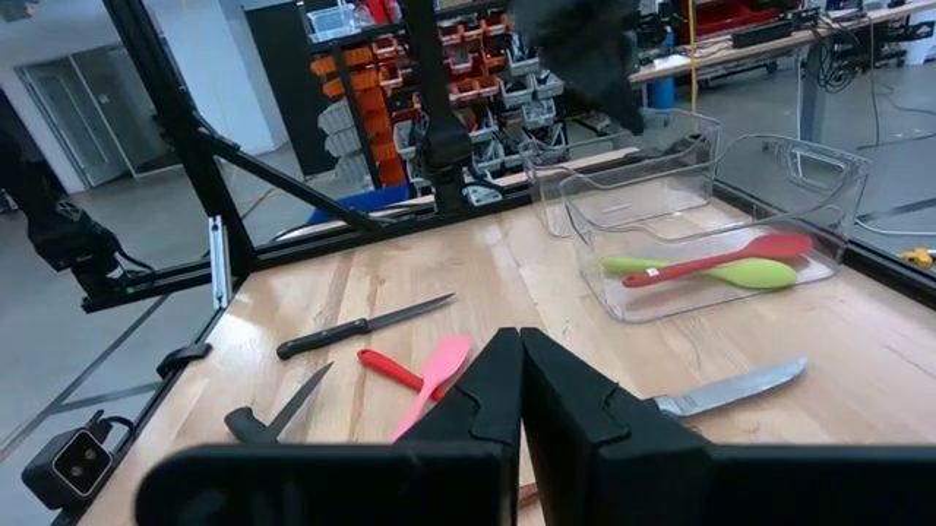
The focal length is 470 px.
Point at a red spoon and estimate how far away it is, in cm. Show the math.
Position in the image: (781, 246)
Endpoints: (628, 274), (811, 240)
Span in the image = √((811 - 628)² + (274 - 240)²) = 186 px
Physical span ≈ 18.3 cm
Distance = focal length × physical span / span in the image = 470 × 18.3 / 186 = 46.2 cm
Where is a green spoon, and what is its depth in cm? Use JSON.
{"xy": [755, 272], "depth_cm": 46.6}
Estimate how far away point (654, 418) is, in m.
0.064
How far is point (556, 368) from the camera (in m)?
0.082
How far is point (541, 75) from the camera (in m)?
2.211
